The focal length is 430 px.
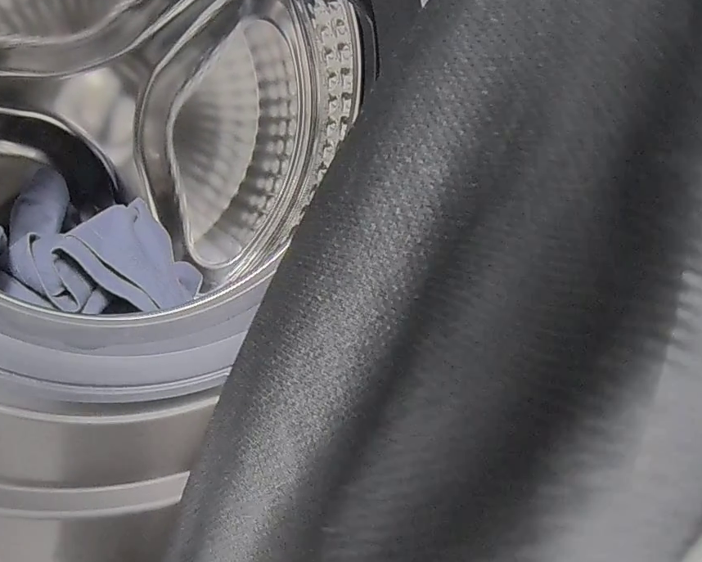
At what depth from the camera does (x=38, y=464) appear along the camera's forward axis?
161 mm

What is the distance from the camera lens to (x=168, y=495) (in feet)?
0.683

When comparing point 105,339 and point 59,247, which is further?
point 59,247

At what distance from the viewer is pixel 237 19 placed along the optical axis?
450 millimetres

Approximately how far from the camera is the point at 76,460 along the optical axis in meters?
0.174

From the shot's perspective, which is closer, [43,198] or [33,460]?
[33,460]

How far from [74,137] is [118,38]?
106 millimetres

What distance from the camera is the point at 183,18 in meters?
0.403

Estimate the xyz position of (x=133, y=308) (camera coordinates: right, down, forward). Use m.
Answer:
(-0.158, 0.015, 0.288)

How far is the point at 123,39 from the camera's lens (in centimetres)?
37.0

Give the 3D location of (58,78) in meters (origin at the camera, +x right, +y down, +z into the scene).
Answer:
(-0.268, -0.210, 0.347)

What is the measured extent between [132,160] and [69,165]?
0.209 ft

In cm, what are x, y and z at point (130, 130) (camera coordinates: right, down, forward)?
(-21.6, -16.1, 39.9)

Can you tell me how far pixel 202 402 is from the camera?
0.213m

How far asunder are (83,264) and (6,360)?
0.131 meters

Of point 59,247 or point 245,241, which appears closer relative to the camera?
point 59,247

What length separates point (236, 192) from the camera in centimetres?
50.5

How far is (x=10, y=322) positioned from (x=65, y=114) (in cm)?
27.6

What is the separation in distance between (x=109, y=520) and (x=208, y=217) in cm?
36.7

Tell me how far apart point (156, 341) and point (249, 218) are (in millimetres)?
312

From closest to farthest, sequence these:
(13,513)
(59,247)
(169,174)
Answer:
(13,513)
(59,247)
(169,174)

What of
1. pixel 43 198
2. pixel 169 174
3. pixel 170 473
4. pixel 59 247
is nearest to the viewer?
pixel 170 473

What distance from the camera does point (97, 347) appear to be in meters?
0.213
